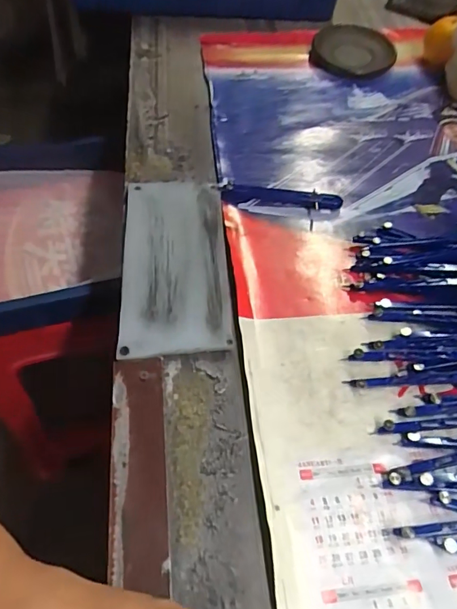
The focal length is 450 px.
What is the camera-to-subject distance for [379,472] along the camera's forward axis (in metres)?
0.314

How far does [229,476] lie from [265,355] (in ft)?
0.318

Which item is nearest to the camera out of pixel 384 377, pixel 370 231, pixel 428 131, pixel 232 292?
pixel 384 377

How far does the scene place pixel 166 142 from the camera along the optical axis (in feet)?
1.674

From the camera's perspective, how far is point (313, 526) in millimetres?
291

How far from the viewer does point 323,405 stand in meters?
0.342

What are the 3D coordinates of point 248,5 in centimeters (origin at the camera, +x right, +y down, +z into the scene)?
(3.2, -47.6, 71.2)

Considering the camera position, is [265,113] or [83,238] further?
[83,238]

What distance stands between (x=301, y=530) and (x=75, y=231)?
1.727 ft

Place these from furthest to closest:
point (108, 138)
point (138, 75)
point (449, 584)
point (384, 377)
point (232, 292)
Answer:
point (108, 138)
point (138, 75)
point (232, 292)
point (384, 377)
point (449, 584)

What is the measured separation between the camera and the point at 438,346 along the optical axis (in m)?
0.354

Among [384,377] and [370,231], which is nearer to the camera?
[384,377]

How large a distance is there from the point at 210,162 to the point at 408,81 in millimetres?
322

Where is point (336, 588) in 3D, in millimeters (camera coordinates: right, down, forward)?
(66, 174, 274)

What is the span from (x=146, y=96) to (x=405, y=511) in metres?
0.524

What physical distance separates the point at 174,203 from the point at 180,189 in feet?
0.075

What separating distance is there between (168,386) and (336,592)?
0.573ft

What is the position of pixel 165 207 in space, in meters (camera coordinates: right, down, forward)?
(-0.063, -0.098, 0.449)

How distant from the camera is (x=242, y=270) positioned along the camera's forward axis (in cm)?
40.6

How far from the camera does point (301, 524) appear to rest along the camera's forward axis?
0.953 ft

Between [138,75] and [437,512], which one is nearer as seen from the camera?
[437,512]

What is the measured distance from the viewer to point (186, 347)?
1.178 feet

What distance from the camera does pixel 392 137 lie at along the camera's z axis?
1.758 feet
